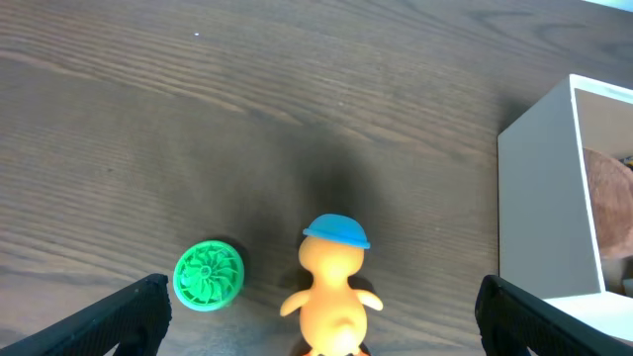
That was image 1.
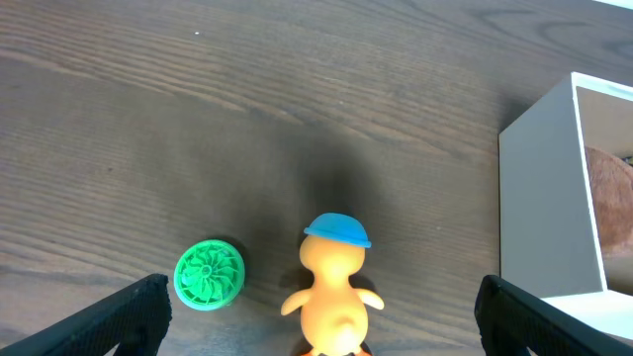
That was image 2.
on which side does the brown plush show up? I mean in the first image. Right.
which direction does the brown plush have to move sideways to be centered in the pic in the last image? Left.
